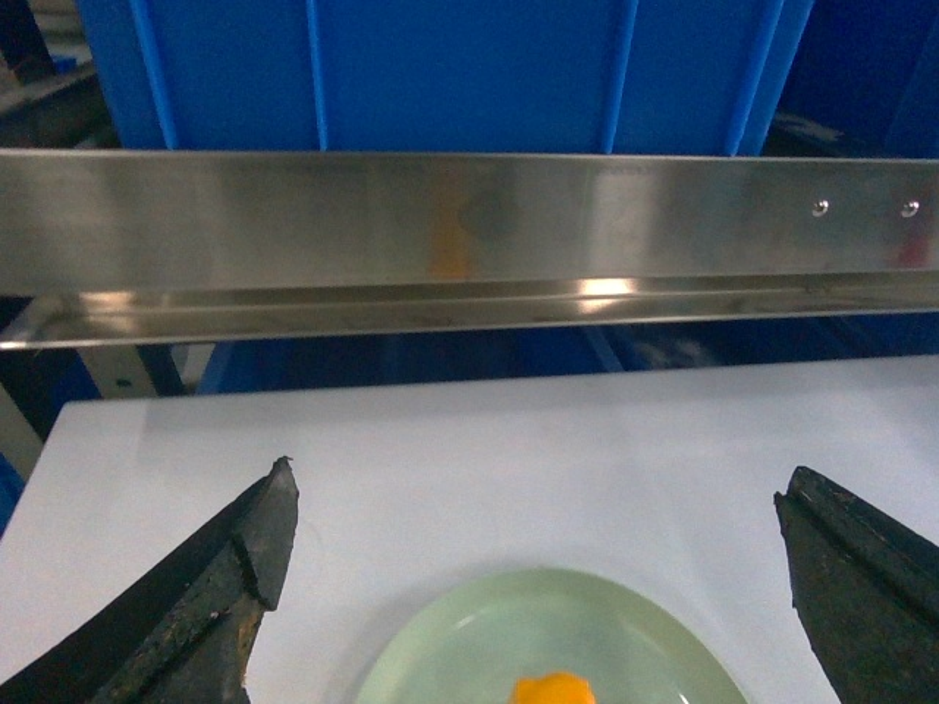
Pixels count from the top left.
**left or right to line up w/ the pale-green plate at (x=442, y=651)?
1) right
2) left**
2

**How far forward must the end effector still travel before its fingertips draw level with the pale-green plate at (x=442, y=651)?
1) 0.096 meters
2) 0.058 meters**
1

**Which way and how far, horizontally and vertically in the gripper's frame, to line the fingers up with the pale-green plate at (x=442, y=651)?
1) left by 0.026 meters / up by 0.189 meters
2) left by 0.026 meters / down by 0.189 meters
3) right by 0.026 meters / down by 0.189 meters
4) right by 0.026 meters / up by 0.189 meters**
2

